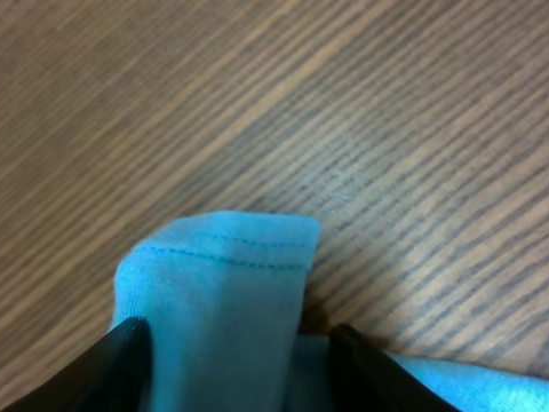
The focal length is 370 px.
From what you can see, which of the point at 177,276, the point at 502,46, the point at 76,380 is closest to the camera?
the point at 76,380

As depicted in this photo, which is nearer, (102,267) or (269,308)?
(269,308)

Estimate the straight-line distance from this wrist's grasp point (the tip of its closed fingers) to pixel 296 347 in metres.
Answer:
0.016

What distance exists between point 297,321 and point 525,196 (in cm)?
7.0

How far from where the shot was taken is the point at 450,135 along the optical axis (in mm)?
111

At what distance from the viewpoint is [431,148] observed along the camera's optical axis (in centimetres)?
11.1

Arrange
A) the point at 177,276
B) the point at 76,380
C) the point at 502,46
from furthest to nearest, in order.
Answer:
1. the point at 502,46
2. the point at 177,276
3. the point at 76,380

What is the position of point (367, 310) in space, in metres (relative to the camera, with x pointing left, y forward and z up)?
(-0.026, 0.105, -0.029)

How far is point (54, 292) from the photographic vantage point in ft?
0.378

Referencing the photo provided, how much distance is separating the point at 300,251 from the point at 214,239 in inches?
0.94

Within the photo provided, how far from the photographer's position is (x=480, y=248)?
0.105 m

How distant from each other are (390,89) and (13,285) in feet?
0.451

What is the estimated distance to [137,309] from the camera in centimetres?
9.0

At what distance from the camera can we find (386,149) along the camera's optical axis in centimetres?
11.2

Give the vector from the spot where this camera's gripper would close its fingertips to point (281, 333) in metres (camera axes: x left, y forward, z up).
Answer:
(-0.011, 0.000, 0.002)

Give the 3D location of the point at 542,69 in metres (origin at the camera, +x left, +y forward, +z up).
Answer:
(-0.075, 0.111, 0.039)

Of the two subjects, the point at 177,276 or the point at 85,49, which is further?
the point at 85,49

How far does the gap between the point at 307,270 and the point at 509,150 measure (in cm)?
6.5

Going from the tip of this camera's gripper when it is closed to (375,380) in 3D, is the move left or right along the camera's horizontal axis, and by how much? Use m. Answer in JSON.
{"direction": "right", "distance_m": 0.027}

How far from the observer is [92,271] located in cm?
11.5

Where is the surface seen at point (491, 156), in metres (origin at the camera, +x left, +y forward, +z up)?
(-0.060, 0.109, 0.014)

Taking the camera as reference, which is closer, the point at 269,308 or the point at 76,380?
the point at 76,380

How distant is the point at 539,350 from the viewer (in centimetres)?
10.0

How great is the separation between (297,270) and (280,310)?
0.039ft

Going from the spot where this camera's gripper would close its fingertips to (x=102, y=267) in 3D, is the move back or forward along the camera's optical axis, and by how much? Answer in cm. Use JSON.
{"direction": "forward", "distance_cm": 2.0}

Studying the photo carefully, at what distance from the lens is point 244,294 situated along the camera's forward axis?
0.094 m
